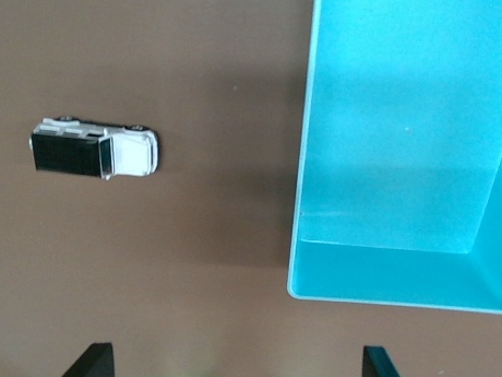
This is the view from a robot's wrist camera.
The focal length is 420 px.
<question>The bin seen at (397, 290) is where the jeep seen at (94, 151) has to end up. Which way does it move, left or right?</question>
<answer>right</answer>
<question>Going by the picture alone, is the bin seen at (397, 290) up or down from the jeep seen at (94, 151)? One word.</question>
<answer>down</answer>
